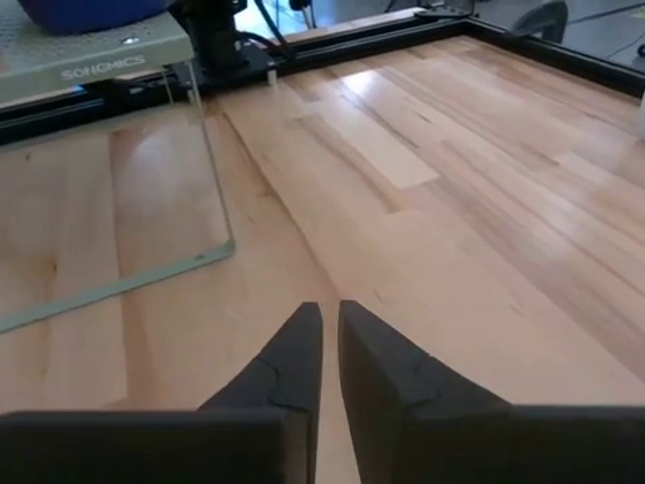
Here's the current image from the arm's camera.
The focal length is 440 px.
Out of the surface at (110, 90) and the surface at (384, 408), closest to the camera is the surface at (384, 408).
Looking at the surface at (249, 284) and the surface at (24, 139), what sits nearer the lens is the surface at (249, 284).
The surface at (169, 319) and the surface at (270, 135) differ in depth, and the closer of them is the surface at (169, 319).
